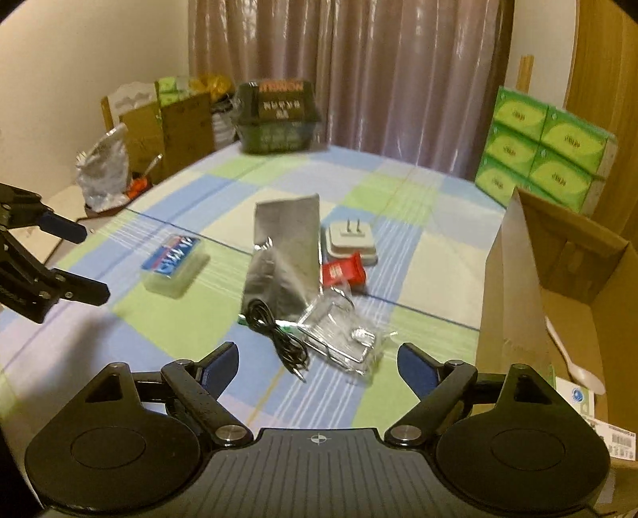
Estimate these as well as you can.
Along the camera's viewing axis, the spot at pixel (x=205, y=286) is 0.333 metres out.
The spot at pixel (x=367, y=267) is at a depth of 0.369 metres.
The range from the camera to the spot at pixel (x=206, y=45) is 1.356 metres.
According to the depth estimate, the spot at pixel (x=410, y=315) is 0.314 metres from the camera.
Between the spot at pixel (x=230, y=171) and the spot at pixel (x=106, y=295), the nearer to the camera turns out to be the spot at pixel (x=106, y=295).
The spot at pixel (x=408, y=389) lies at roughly 0.248 metres from the camera.
